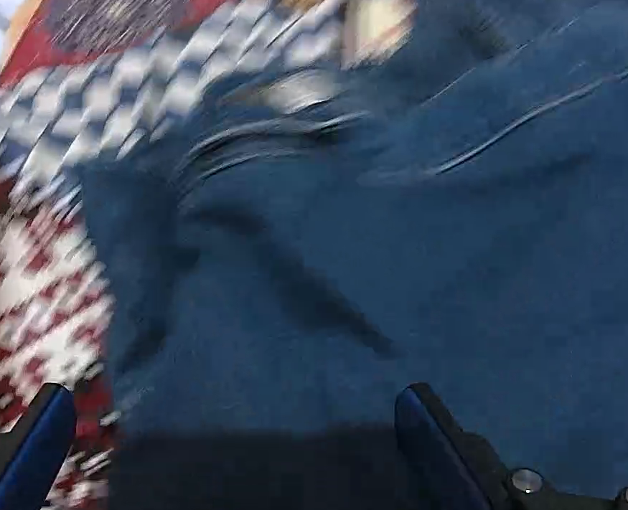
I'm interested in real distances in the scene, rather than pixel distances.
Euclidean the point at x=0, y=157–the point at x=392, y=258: 0.160 m
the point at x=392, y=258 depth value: 0.148 m
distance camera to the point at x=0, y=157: 0.145 m
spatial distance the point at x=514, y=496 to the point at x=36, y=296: 0.167 m
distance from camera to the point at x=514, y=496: 0.068 m
